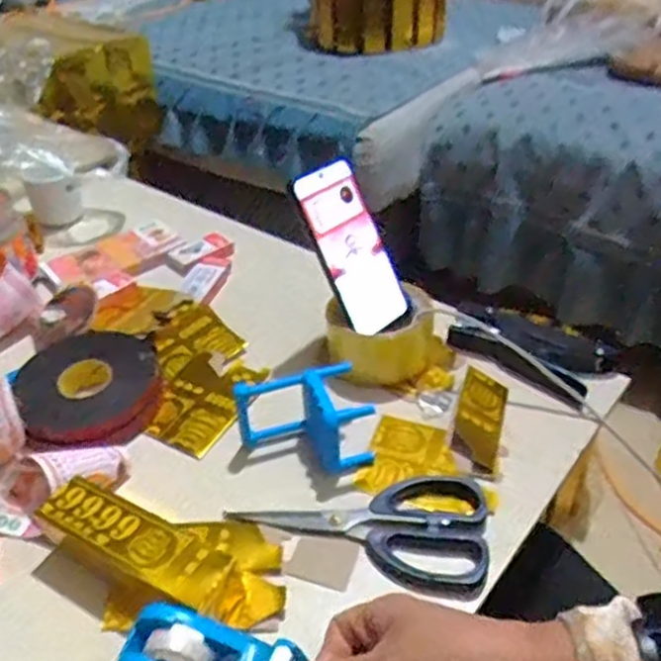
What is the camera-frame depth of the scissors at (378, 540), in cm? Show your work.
Edge pixels: (224, 515), (487, 515)
Actual size across the line of sight: about 19.4 cm
Size in pixels = 487 - 224 = 263 px
Focal length: about 710 px
Distance from the camera = focal length * actual size / size in pixels = 710 * 19.4 / 263 = 52.4 cm
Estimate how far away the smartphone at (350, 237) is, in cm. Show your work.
Edge pixels: (317, 169), (384, 330)
Actual size across the line of sight: about 15.7 cm
Size in pixels = sqrt((384 - 317)^2 + (330 - 169)^2) = 174 px
Distance from the camera = focal length * actual size / size in pixels = 710 * 15.7 / 174 = 64.1 cm
